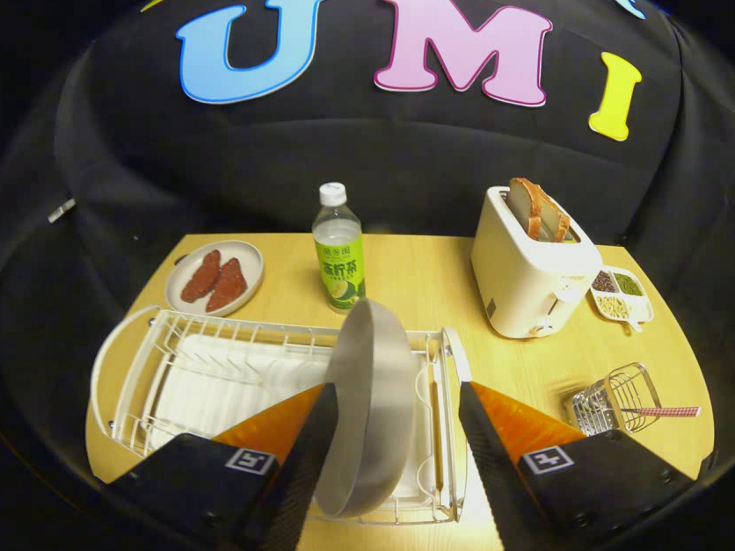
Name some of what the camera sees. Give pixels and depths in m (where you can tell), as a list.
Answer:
- counter [414, 283]: 0.464 m
- divided snack tray [621, 293]: 0.385 m
- white dish rack [185, 376]: 0.326 m
- spoon [665, 412]
- wire basket [615, 402]
- grey plate [369, 402]

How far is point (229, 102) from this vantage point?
40.0 cm

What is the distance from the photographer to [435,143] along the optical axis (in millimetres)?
489

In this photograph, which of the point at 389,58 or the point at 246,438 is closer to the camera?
the point at 246,438

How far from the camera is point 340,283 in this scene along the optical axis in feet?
1.223

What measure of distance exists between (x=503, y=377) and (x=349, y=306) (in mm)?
240

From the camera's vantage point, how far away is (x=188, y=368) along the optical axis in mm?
335

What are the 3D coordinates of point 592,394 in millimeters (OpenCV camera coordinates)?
(256, 164, 233)

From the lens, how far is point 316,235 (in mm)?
333

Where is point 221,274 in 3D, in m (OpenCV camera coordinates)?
(-0.258, -0.001, 0.461)

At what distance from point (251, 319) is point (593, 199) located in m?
0.851

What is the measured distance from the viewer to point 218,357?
35.2cm

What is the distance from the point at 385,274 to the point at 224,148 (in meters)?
0.432

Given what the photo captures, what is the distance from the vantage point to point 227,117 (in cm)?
42.4

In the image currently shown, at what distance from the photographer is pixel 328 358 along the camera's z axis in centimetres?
34.9

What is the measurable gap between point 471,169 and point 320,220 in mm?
380

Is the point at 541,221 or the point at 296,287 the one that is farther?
the point at 296,287

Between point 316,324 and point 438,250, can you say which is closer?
point 316,324
